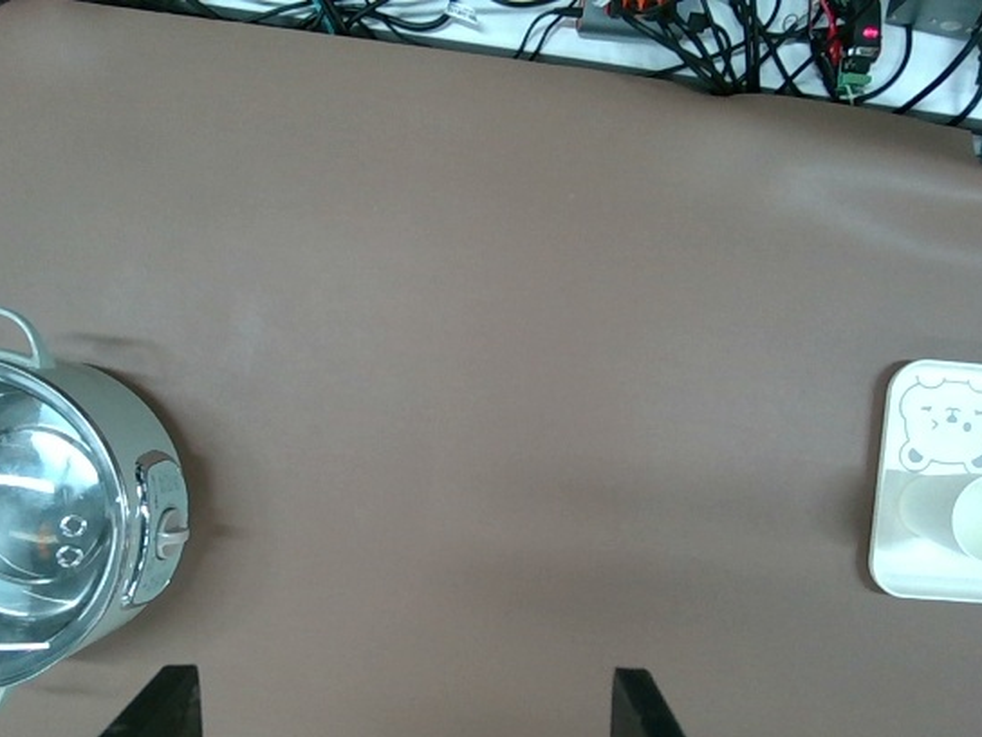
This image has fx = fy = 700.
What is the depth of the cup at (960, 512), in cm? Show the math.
True size ≈ 6.3 cm
Edge pixels: (960, 475), (960, 551)
Size in the image = 551 - 475 = 76 px
Distance = focal length × true size / size in the image = 700 × 6.3 / 76 = 58.0 cm
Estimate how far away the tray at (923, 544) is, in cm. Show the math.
True size ≈ 22.3 cm
Edge pixels: (944, 362), (944, 600)
Size in the image = 600 - 362 = 238 px
Distance = focal length × true size / size in the image = 700 × 22.3 / 238 = 65.6 cm
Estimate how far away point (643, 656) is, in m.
0.65
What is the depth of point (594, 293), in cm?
63.5
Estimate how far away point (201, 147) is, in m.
0.62
